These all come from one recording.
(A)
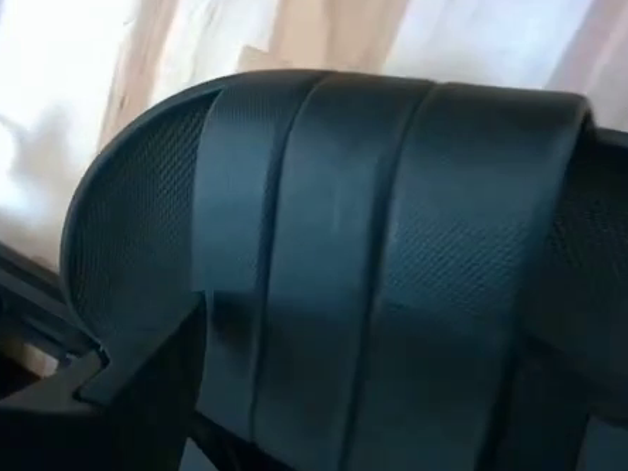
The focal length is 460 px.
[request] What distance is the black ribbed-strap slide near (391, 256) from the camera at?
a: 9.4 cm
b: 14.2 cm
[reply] a
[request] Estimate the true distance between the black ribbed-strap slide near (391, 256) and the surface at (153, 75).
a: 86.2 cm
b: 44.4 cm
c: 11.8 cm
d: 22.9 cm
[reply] c
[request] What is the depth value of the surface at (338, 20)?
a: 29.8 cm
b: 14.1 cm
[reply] b
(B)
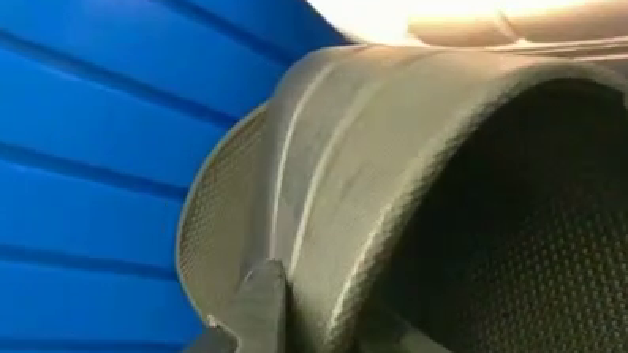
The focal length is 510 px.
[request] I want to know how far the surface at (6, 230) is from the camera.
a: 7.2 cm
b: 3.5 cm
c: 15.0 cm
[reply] c
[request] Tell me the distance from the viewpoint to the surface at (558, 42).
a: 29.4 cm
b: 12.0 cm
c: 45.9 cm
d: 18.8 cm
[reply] b
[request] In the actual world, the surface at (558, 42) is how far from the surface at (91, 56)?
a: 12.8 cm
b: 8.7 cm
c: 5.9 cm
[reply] a
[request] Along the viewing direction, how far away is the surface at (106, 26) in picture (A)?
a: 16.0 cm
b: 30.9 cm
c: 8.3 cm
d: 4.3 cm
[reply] a
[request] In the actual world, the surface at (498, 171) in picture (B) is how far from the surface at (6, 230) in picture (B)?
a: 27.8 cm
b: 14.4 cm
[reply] b
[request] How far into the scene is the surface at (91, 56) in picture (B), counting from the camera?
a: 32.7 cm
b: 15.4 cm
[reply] b
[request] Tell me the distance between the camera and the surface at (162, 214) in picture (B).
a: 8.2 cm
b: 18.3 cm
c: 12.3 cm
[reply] b
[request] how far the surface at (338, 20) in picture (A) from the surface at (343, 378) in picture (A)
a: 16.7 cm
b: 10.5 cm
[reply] b
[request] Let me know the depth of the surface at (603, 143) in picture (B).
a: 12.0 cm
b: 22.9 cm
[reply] a
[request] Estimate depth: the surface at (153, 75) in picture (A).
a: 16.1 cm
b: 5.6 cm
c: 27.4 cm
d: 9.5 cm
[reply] a
